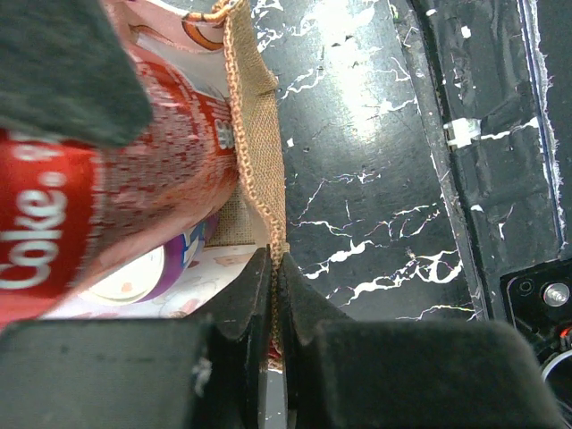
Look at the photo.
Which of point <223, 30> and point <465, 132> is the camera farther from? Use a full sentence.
In this photo, of point <223, 30> and point <465, 132>, the more distant one is point <465, 132>.
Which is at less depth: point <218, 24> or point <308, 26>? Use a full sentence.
In the comparison between point <218, 24> and point <308, 26>, the closer to the camera is point <218, 24>.
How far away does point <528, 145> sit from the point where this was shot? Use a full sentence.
The distance between the lens and point <528, 145> is 26.0 centimetres.
